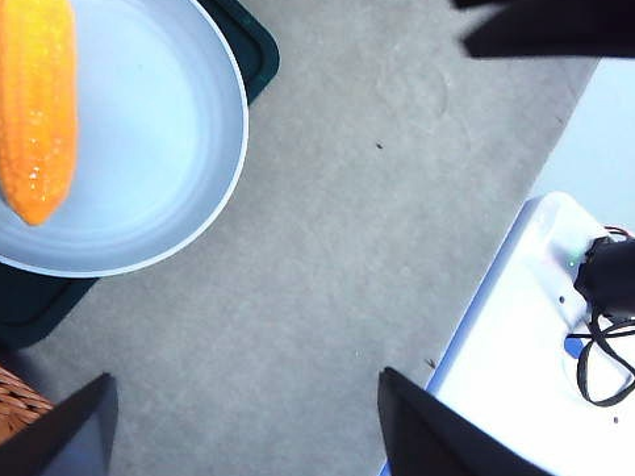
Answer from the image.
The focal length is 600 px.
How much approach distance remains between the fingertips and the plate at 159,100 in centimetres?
28.6 centimetres
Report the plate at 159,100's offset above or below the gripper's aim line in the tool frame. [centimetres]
up: 2.3 centimetres
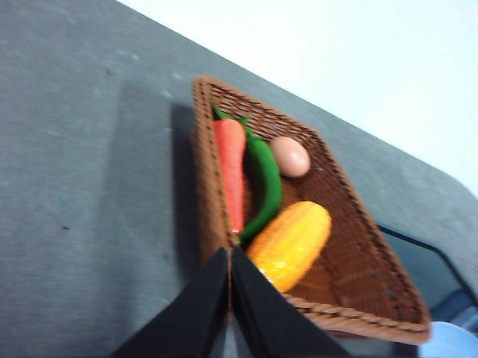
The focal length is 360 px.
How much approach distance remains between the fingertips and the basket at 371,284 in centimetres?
16.3 centimetres
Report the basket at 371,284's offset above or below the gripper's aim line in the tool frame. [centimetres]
down: 13.9 centimetres
